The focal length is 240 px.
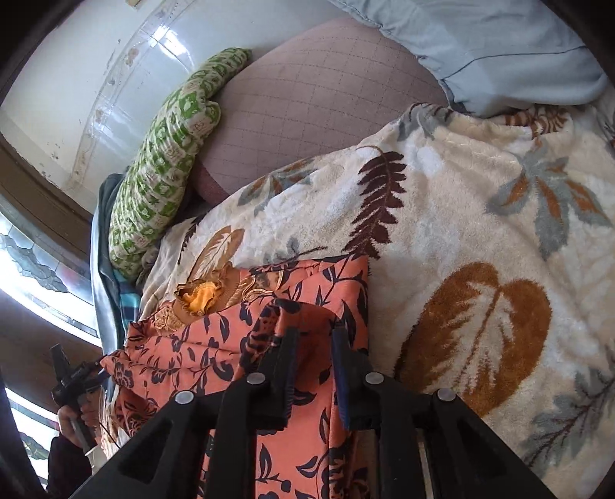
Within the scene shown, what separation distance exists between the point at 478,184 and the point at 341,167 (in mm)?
168

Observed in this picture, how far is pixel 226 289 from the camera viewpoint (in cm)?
29.1

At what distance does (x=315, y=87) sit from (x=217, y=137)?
201 millimetres

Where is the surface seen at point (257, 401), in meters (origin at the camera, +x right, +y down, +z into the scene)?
(-0.019, 0.046, 0.072)

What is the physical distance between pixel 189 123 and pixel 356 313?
1.242 feet

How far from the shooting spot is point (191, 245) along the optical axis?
439mm

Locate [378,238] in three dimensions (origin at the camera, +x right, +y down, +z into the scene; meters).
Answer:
(0.064, -0.031, 0.220)

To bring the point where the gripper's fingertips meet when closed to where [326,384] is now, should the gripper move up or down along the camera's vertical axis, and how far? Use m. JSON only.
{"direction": "down", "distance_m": 0.037}

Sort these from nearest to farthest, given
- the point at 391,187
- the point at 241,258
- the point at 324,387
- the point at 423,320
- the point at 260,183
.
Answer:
the point at 324,387
the point at 423,320
the point at 391,187
the point at 241,258
the point at 260,183

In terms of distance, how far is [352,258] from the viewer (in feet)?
0.604

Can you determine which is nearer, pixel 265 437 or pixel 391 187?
pixel 265 437

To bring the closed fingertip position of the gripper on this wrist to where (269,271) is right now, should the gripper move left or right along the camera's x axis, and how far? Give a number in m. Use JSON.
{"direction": "left", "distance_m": 0.050}

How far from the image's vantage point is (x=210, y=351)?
0.788 feet

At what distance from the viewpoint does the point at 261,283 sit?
267mm

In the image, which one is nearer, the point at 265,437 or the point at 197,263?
the point at 265,437

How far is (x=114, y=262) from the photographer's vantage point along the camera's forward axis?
1.512 feet

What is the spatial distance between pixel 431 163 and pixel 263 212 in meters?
0.247

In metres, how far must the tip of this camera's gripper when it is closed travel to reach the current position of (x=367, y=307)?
0.064

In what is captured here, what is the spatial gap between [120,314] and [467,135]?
791 millimetres

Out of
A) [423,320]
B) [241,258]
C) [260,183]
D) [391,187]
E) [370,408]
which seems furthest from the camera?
[260,183]

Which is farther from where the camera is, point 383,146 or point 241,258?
point 241,258

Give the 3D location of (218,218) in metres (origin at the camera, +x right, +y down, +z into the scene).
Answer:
(-0.180, -0.100, 0.422)

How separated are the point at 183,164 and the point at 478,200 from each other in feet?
1.487

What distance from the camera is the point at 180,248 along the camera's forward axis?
18.19 inches

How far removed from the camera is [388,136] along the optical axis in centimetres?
24.1

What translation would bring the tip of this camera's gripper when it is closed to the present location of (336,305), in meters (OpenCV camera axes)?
(0.018, -0.009, 0.052)

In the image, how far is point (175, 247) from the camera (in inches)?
18.31
